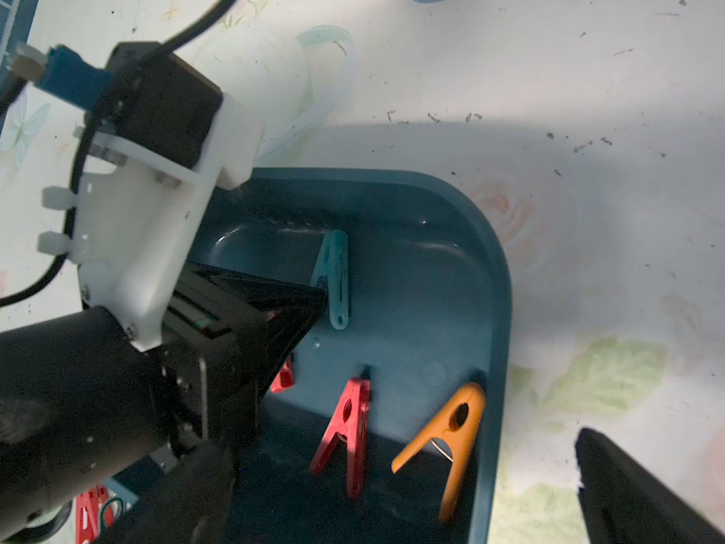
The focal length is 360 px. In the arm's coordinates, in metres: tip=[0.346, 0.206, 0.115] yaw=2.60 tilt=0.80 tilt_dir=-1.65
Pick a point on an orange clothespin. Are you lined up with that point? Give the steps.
Orange clothespin: pixel (452, 423)
Going straight down, the gripper lands at: (471, 401)
Offset right in the picture: about -0.010 m
Offset up in the picture: about -0.011 m
Picture right, in the arm's axes = (cos(yaw), sin(yaw)) = (cos(2.60), sin(2.60)) = (-0.857, 0.516)
Picture up, in the arm's axes = (-sin(yaw), cos(yaw)) = (-0.516, -0.857)
Move = offset right * picture right + offset up * picture up = -0.010 * (-0.857, 0.516) + (-0.011) * (-0.516, -0.857) = (0.014, 0.004) m
New position = tip + move = (0.346, 0.206) + (0.014, 0.004) = (0.360, 0.210) m
Length of the move = sqrt(0.014^2 + 0.004^2) = 0.015 m
Lined up (within 0.02 m)? 0.015 < 0.02, so yes
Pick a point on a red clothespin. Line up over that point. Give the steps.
Red clothespin: pixel (348, 430)
Going straight down, the gripper lands at: (471, 401)
Offset right in the picture: about -0.067 m
Offset up in the picture: about -0.018 m
Picture right, in the arm's axes = (cos(yaw), sin(yaw)) = (cos(2.60), sin(2.60)) = (-0.857, 0.516)
Picture up, in the arm's axes = (-sin(yaw), cos(yaw)) = (-0.516, -0.857)
Move = offset right * picture right + offset up * picture up = -0.067 * (-0.857, 0.516) + (-0.018) * (-0.516, -0.857) = (0.067, -0.019) m
New position = tip + move = (0.346, 0.206) + (0.067, -0.019) = (0.413, 0.187) m
Length of the move = sqrt(0.067^2 + (-0.019)^2) = 0.070 m
Lined up before the move (within 0.02 m)? 0.070 >= 0.02, so no
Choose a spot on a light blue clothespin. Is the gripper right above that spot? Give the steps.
Light blue clothespin: pixel (334, 280)
Going straight down, the gripper lands at: (471, 401)
Offset right in the picture: about -0.081 m
Offset up in the picture: about 0.059 m
Picture right, in the arm's axes = (cos(yaw), sin(yaw)) = (cos(2.60), sin(2.60)) = (-0.857, 0.516)
Picture up, in the arm's axes = (-sin(yaw), cos(yaw)) = (-0.516, -0.857)
Move = offset right * picture right + offset up * picture up = -0.081 * (-0.857, 0.516) + 0.059 * (-0.516, -0.857) = (0.039, -0.092) m
New position = tip + move = (0.346, 0.206) + (0.039, -0.092) = (0.385, 0.114) m
Length of the move = sqrt(0.039^2 + (-0.092)^2) = 0.100 m
Lined up (within 0.02 m)? 0.100 >= 0.02, so no
